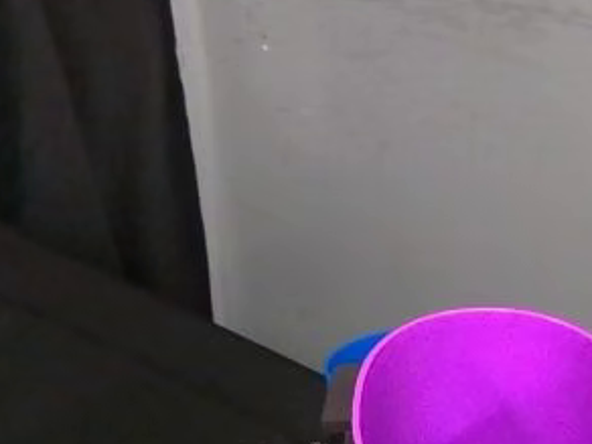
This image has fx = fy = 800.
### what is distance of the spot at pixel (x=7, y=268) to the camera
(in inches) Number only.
25.4

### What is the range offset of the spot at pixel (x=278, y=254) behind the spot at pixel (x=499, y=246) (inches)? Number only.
9.2

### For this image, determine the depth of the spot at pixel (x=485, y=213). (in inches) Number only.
29.0

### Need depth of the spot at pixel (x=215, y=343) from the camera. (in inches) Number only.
21.2

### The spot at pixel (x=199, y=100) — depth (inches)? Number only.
36.6

